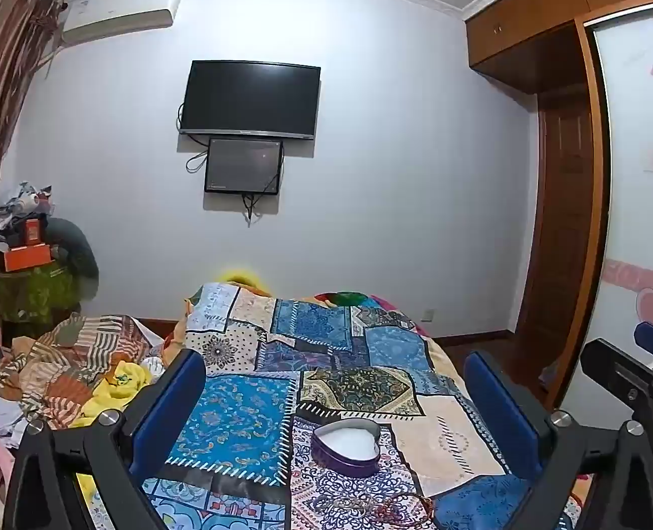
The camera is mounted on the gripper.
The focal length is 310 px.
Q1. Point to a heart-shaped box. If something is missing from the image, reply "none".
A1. (346, 448)

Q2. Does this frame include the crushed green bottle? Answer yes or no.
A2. no

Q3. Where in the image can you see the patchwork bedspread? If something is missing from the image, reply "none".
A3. (233, 423)

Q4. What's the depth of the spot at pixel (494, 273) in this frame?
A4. Roughly 2.06 meters.

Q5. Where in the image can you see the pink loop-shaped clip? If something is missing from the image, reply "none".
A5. none

